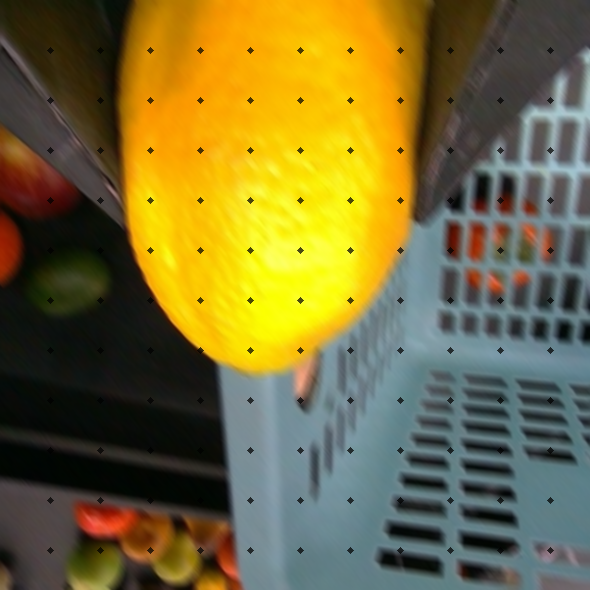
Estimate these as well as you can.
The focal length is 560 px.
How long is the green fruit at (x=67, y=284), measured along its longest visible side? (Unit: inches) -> 3.0 in
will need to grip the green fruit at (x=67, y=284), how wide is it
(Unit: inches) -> 2.1 in
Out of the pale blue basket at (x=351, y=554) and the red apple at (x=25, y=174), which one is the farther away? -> The red apple
